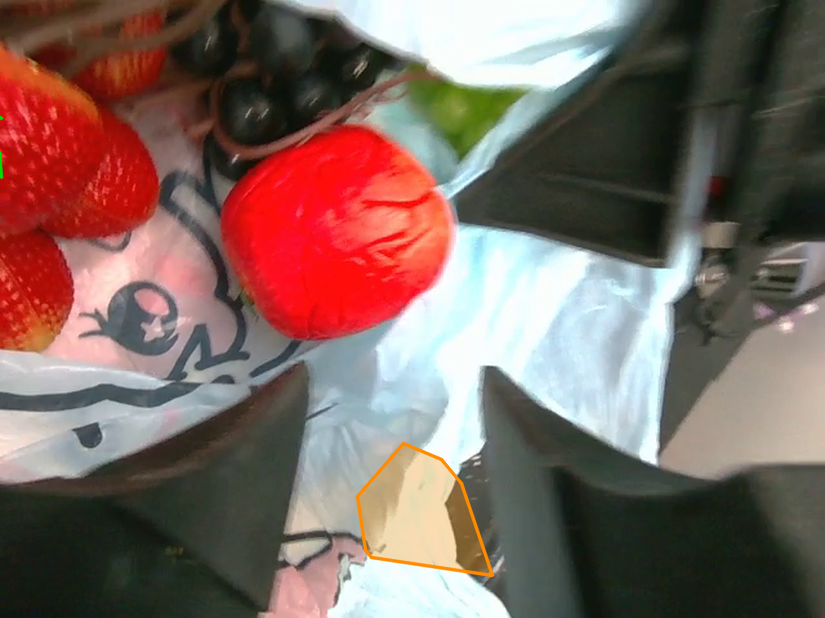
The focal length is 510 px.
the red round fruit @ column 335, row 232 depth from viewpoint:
14.1 cm
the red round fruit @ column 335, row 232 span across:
6.4 cm
